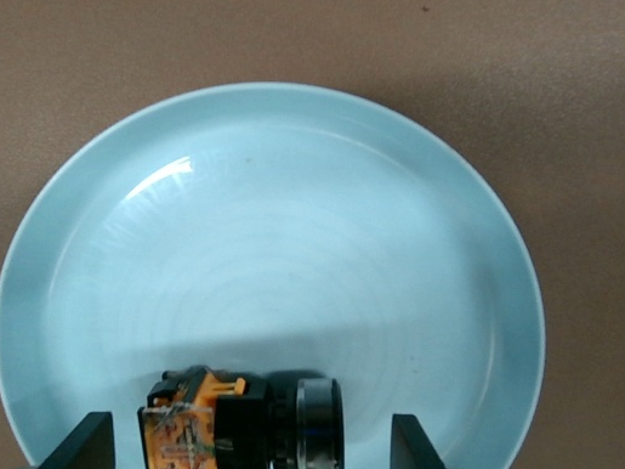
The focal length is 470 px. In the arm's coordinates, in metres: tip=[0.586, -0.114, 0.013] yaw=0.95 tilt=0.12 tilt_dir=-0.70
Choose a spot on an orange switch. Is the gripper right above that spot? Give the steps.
Orange switch: pixel (242, 435)
Where the gripper would land: (252, 439)
Gap right in the image ≈ -0.001 m
Gap up in the image ≈ 0.009 m
Image right, in the arm's axes = (cos(yaw), sin(yaw)) = (cos(0.95), sin(0.95)) = (0.582, 0.813)
Image up, in the arm's axes = (-sin(yaw), cos(yaw)) = (-0.813, 0.582)
Move = gap right × image right + gap up × image up = -0.001 × (0.582, 0.813) + 0.009 × (-0.813, 0.582) = (-0.008, 0.004) m
Goal = tip + move = (0.586, -0.114) + (-0.008, 0.004) = (0.578, -0.110) m
Length of the move = √((-0.008)² + 0.004²) = 0.009 m
Lined up (within 0.02 m)? 0.009 < 0.02, so yes
